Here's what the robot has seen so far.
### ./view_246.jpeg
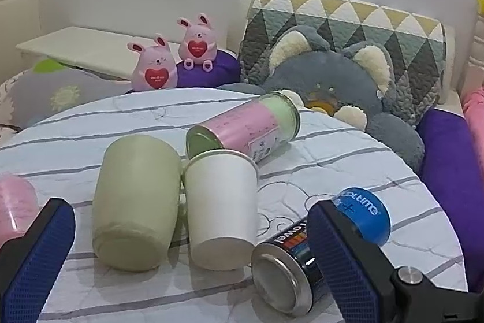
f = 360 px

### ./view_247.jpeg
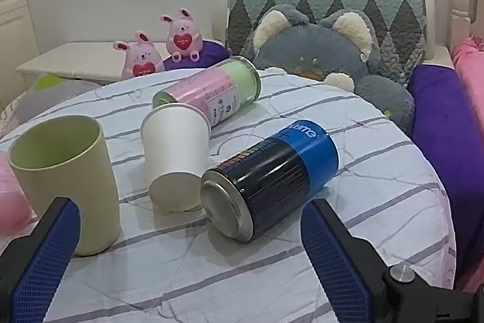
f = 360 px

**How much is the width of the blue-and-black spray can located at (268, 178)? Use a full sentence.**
The width of the blue-and-black spray can located at (268, 178) is 0.062 m.

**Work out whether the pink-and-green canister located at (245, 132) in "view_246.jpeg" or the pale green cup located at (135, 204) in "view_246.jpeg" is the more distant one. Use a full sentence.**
Seen from the camera, of the pink-and-green canister located at (245, 132) in "view_246.jpeg" and the pale green cup located at (135, 204) in "view_246.jpeg" the further one is the pink-and-green canister.

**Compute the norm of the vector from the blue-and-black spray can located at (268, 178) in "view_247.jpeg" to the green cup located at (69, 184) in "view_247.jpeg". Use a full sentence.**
The real-world distance between the blue-and-black spray can located at (268, 178) in "view_247.jpeg" and the green cup located at (69, 184) in "view_247.jpeg" is approximately 0.141 m.

